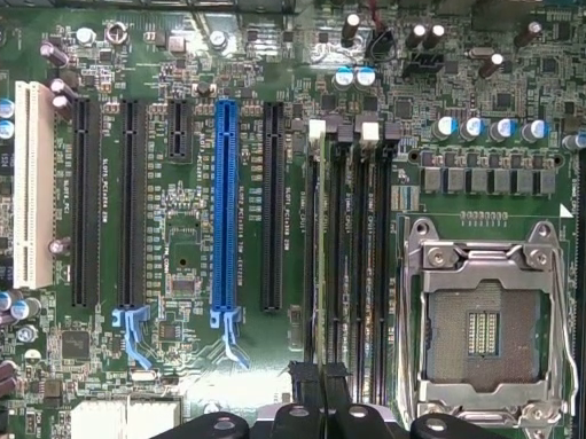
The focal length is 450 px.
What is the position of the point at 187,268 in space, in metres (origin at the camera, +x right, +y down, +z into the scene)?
(-0.047, 0.022, 0.203)

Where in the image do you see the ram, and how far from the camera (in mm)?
(319,243), 199 mm

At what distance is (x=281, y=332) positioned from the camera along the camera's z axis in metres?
0.202

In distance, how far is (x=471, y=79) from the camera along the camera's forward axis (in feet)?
0.677

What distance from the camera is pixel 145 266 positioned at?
0.665ft

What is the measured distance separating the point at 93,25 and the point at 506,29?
7.33 inches

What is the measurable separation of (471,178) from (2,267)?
213 mm

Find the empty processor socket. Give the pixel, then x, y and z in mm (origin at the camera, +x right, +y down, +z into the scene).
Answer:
(485,321), at (87, 46, 201)

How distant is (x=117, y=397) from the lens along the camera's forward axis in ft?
0.659

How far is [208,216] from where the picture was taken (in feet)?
0.668

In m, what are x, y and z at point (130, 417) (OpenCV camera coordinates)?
(-0.071, 0.086, 0.193)

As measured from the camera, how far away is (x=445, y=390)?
19.8 centimetres

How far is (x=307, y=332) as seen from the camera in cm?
20.2

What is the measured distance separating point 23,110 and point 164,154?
5.9 centimetres

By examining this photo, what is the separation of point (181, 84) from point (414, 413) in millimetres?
182

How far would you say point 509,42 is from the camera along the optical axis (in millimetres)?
207
